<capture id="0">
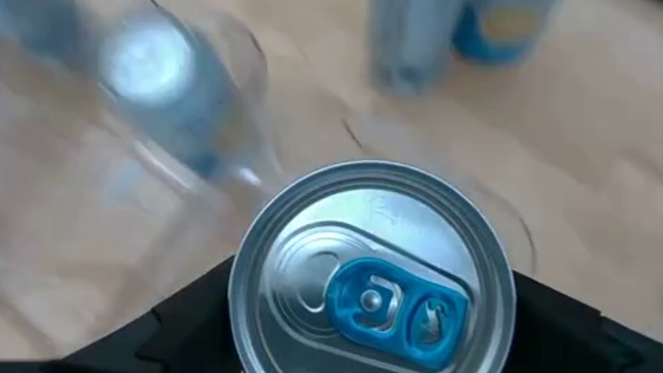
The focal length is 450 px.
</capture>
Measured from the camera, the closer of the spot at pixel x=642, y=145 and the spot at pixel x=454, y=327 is the spot at pixel x=454, y=327.
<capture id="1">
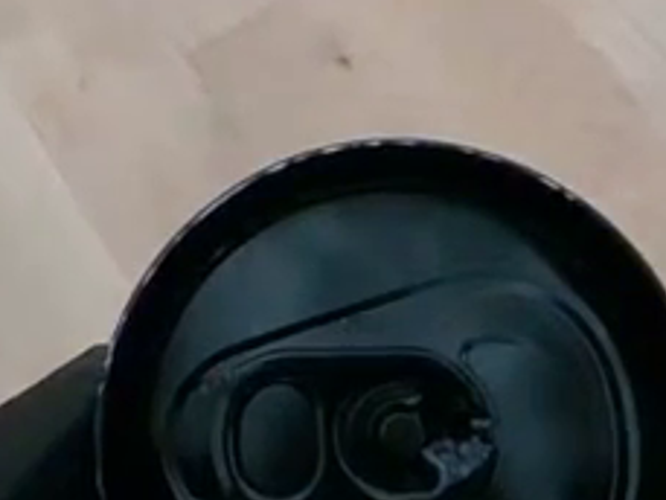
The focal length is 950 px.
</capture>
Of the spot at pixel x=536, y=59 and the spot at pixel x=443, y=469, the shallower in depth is the spot at pixel x=443, y=469.
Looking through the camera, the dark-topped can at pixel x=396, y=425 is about 7.9 centimetres away.
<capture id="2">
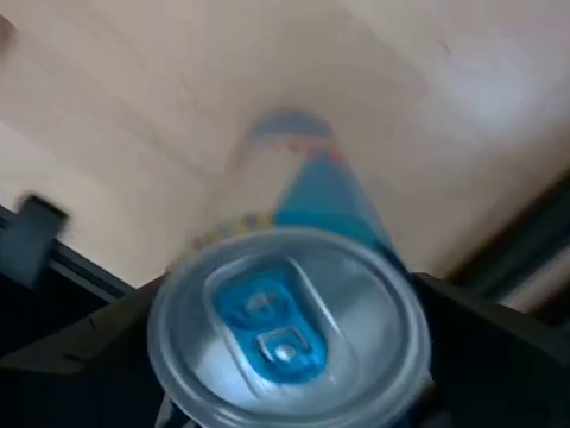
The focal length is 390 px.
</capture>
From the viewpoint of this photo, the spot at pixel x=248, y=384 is 9.0 centimetres away.
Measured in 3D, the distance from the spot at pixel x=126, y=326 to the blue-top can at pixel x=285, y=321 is 3.6 centimetres.
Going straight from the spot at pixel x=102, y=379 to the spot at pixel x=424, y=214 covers 17.8 centimetres.
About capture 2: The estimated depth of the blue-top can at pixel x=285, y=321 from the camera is 8.9 centimetres.
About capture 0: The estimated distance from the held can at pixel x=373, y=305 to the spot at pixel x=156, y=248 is 29.4 centimetres.
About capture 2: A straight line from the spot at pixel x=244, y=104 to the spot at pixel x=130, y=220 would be 9.0 centimetres long.
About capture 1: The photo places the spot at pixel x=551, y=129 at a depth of 25.6 centimetres.
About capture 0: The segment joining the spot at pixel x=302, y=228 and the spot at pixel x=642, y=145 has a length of 34.5 centimetres.
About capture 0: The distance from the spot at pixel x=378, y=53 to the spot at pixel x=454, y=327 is 24.8 centimetres.
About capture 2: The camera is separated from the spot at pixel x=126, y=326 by 6.9 centimetres.
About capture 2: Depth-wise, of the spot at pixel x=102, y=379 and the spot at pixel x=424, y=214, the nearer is the spot at pixel x=102, y=379.
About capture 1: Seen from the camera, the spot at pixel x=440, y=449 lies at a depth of 7.9 centimetres.
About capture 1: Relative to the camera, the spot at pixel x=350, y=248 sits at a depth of 8.5 centimetres.
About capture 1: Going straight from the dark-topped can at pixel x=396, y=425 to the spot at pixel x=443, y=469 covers 0.5 centimetres.
